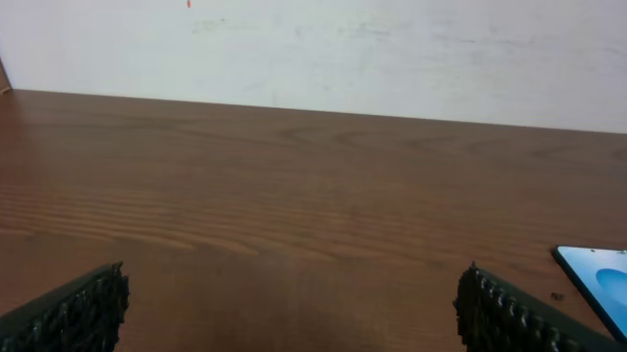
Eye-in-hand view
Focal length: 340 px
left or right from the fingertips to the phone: right
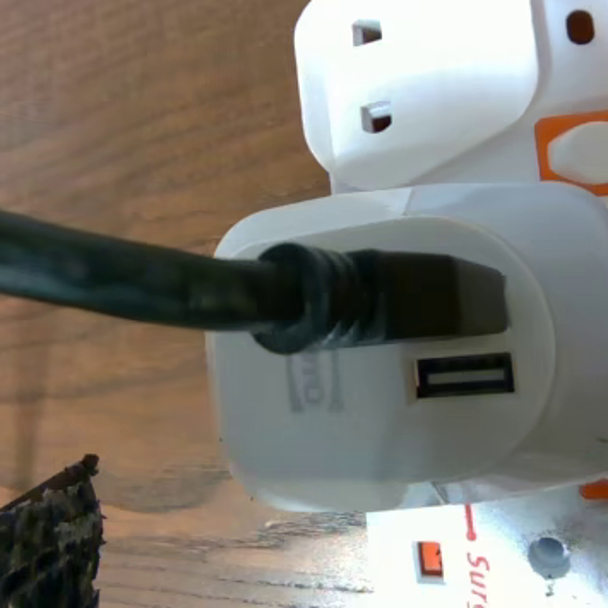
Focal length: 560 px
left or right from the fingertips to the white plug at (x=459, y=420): right
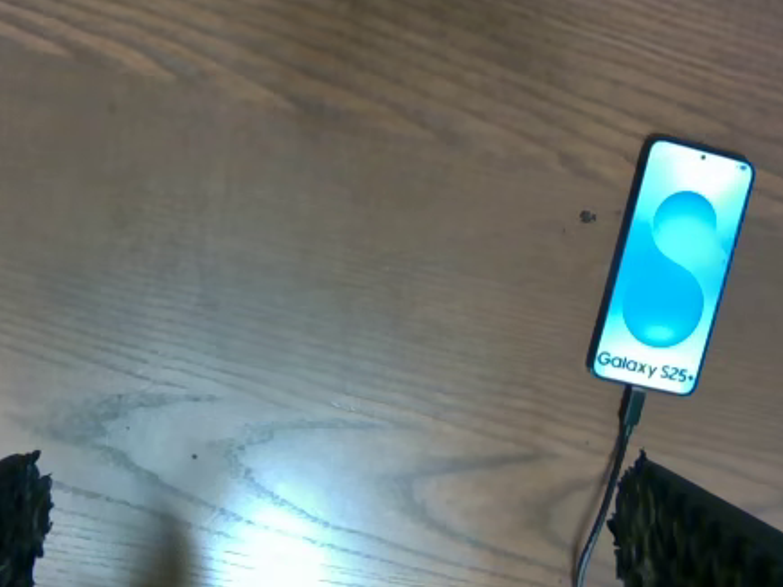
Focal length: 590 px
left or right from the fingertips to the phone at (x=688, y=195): right
